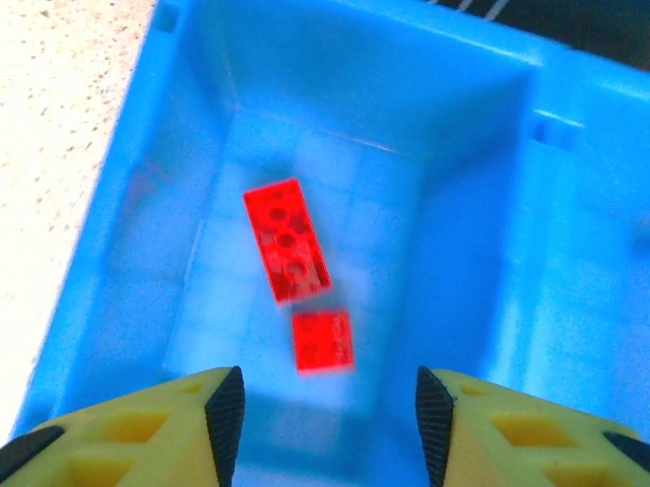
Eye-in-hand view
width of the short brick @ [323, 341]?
Approx. 32 mm.
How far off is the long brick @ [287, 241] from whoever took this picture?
Approx. 217 mm.
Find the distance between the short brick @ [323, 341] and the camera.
Approx. 216 mm.
